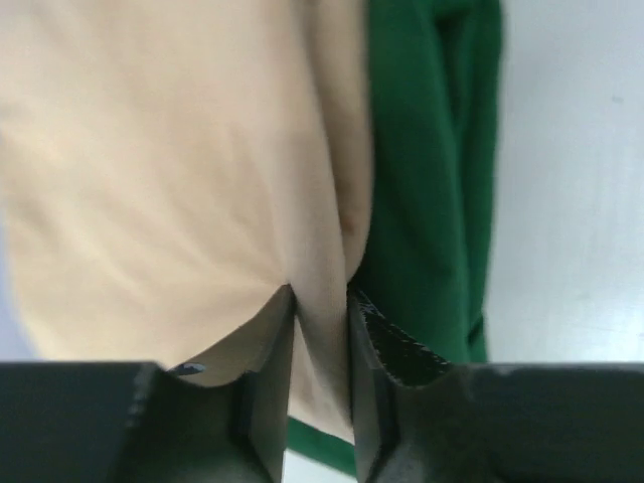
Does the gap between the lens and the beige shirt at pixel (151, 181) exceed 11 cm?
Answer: Yes
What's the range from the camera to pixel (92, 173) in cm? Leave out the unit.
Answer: 19.0
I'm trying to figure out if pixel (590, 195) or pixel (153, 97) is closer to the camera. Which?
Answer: pixel (590, 195)
